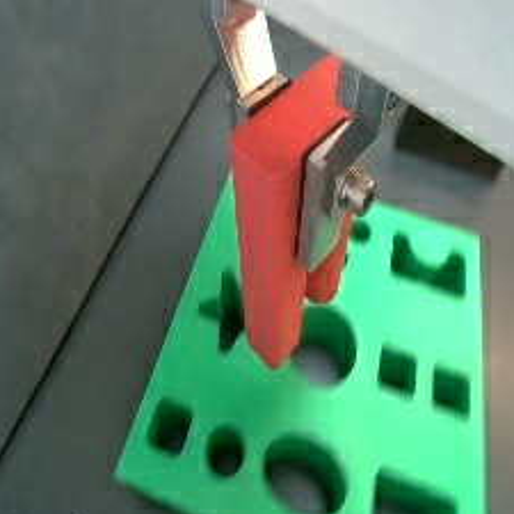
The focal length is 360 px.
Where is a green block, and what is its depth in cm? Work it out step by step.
Position in the image: (323, 432)
Edges: (170, 327), (483, 436)
Apparent size = sqrt((483 - 170)**2 + (436 - 327)**2) = 331 px
True size ~ 22.9 cm
Distance from the camera = focal length * true size / apparent size = 360 * 22.9 / 331 = 24.9 cm
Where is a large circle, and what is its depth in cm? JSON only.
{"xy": [304, 476], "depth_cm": 27.5}
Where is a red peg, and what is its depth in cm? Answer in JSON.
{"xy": [277, 227], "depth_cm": 12.1}
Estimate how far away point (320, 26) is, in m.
0.08
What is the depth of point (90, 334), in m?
0.32
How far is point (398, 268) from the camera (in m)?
0.34
